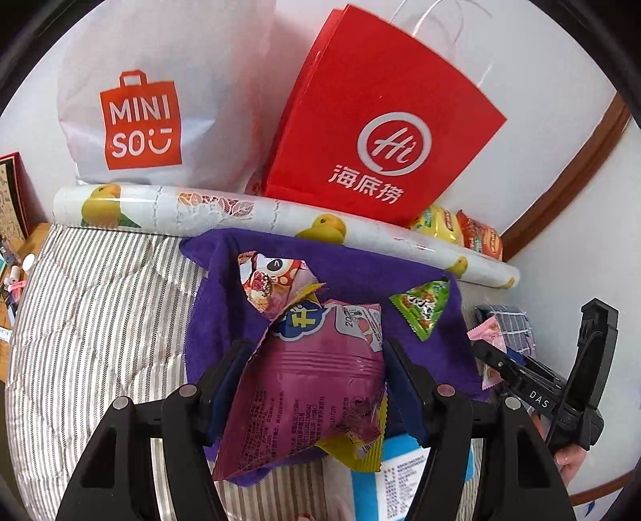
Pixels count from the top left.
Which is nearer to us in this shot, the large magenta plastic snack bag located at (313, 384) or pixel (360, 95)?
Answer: The large magenta plastic snack bag located at (313, 384).
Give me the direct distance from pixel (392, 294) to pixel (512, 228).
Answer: ~21.9 inches.
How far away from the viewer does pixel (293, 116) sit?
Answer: ~7.8 inches.
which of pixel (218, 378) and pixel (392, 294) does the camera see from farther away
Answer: Pixel (392, 294).
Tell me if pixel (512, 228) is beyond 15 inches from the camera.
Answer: Yes.
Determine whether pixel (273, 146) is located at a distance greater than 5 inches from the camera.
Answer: Yes.
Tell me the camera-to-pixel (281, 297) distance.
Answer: ~8.0 inches.
